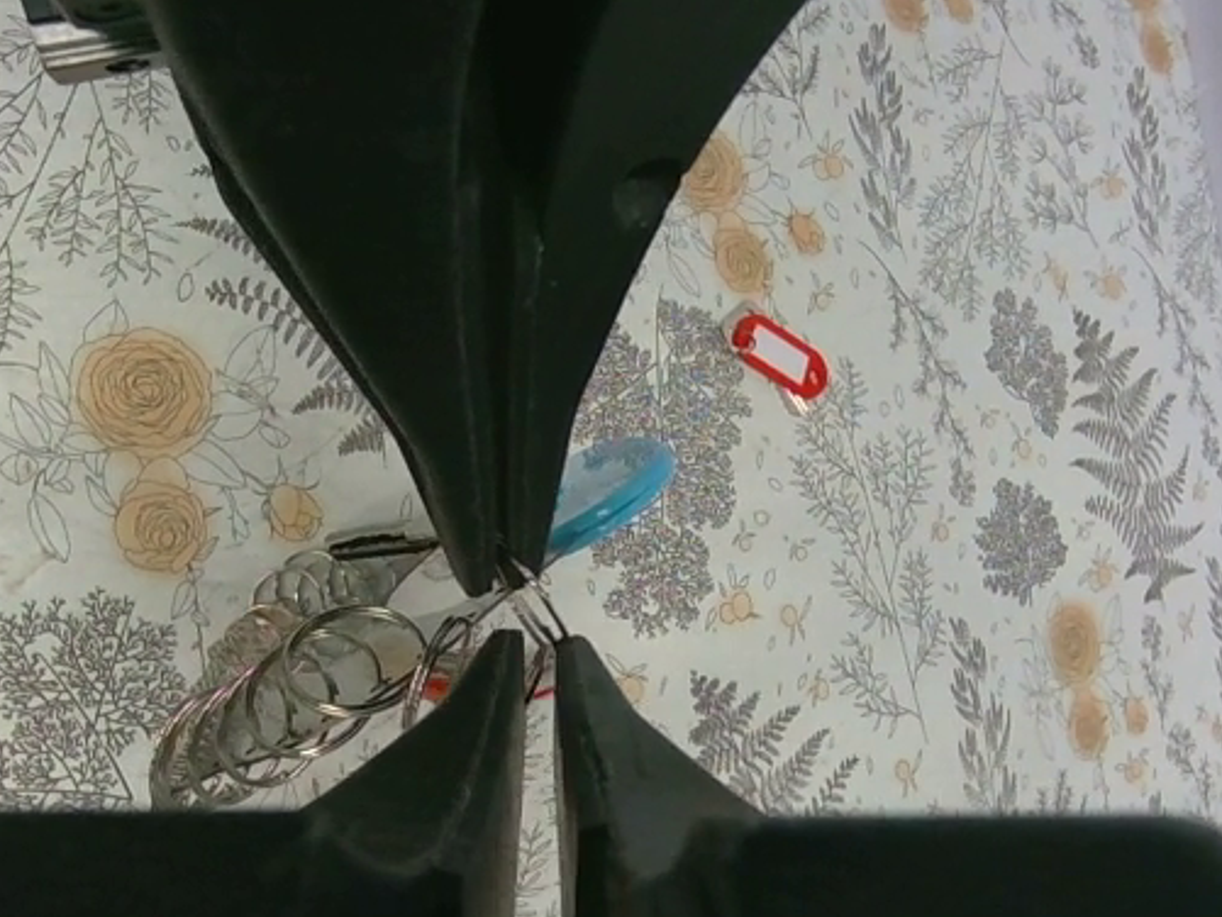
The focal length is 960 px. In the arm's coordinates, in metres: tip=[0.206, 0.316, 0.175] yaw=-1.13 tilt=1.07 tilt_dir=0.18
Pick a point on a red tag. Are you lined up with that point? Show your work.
Red tag: at (786, 359)
Spot straight below the gripper: (313, 660)
Offset right in the image ≈ 0.188 m
Offset up in the image ≈ 0.124 m
Image right, in the arm's axes = (cos(yaw), sin(yaw)) = (cos(-1.13), sin(-1.13)) = (0.427, -0.904)
Image up, in the arm's axes = (-sin(yaw), cos(yaw)) = (0.904, 0.427)
Move = offset right * image right + offset up * image up = 0.188 * (0.427, -0.904) + 0.124 * (0.904, 0.427) = (0.192, -0.117) m
New position = tip + move = (0.206, 0.316) + (0.192, -0.117) = (0.398, 0.199) m
Length of the move = sqrt(0.192^2 + (-0.117)^2) = 0.225 m
Lined up (within 0.02 m)? 0.225 >= 0.02, so no
